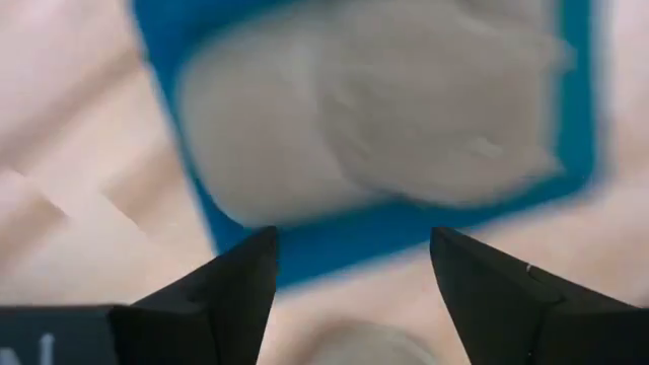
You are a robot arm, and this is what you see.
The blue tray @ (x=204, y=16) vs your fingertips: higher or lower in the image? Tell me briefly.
The blue tray @ (x=204, y=16) is higher in the image.
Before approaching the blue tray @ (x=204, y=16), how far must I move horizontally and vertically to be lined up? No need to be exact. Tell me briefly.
About 89 millimeters to the left and 86 millimeters up.
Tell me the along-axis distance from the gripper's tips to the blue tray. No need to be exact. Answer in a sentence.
That'd be 135 millimeters.
